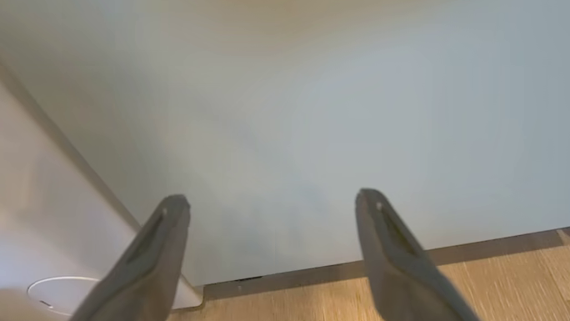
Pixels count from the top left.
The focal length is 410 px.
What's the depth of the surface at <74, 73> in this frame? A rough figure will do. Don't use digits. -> twenty-two centimetres
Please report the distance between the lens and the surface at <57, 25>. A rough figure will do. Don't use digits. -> nineteen centimetres
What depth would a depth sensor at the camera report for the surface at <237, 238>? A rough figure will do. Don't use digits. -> thirty-six centimetres
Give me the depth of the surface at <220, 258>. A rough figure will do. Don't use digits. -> thirty-eight centimetres
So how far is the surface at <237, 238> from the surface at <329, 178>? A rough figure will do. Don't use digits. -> eleven centimetres
